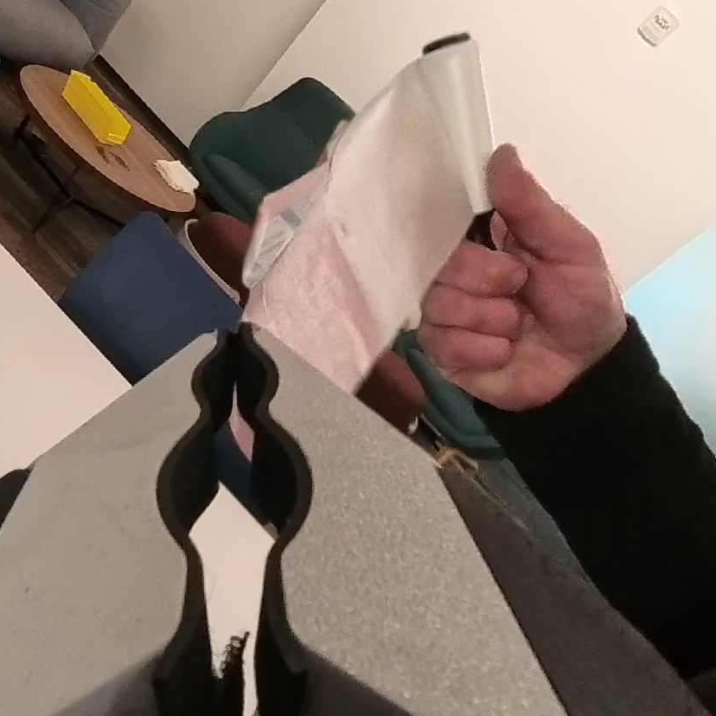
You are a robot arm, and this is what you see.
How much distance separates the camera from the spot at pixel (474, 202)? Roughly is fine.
0.32 meters

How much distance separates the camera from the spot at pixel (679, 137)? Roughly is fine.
3.60 meters

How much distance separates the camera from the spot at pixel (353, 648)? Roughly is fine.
0.07 meters

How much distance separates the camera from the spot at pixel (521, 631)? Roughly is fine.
0.07 meters

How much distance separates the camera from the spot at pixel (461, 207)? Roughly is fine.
0.31 meters

